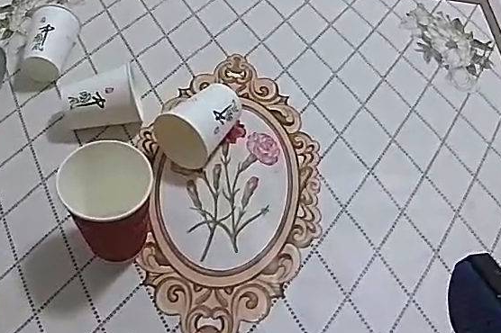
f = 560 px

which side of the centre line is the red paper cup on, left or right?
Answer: Left.
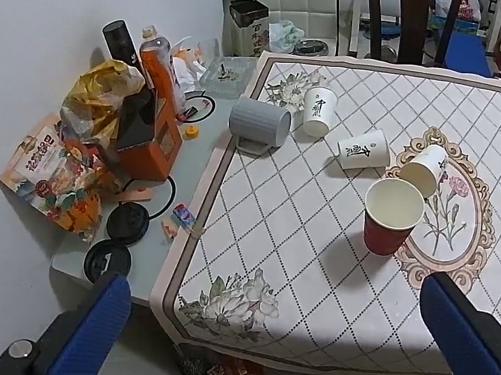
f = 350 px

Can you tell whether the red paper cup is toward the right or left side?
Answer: Right.
